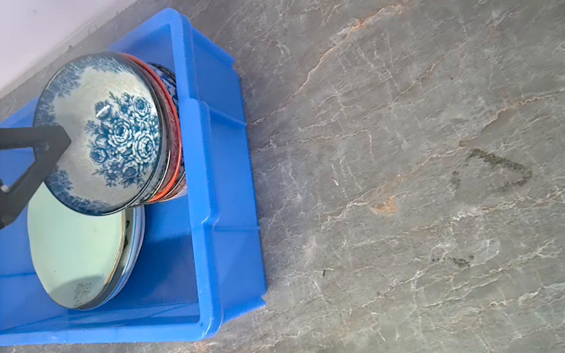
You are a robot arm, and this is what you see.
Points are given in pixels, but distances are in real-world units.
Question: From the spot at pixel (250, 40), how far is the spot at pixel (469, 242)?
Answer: The vector from the spot at pixel (250, 40) to the spot at pixel (469, 242) has a length of 27.2 cm.

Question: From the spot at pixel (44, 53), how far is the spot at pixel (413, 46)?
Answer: The vector from the spot at pixel (44, 53) to the spot at pixel (413, 46) has a length of 60.3 cm.

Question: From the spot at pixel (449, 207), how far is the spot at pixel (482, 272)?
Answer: The vector from the spot at pixel (449, 207) to the spot at pixel (482, 272) has a length of 4.9 cm.

